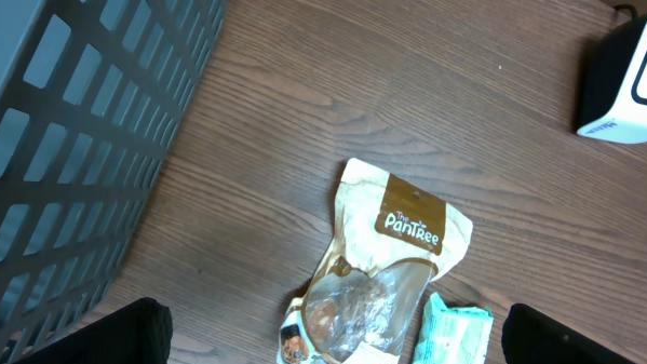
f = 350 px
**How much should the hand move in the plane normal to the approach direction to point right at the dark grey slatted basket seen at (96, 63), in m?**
0.112 metres left, then 0.056 metres up

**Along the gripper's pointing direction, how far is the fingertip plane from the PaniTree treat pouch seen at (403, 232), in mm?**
about 211 millimetres

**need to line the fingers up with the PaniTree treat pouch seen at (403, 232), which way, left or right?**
right

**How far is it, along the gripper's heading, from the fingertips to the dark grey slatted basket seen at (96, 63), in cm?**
about 10.4 centimetres

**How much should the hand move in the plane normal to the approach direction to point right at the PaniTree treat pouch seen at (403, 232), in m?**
0.065 metres right, then 0.105 metres down

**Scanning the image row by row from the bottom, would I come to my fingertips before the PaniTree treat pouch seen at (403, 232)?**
yes

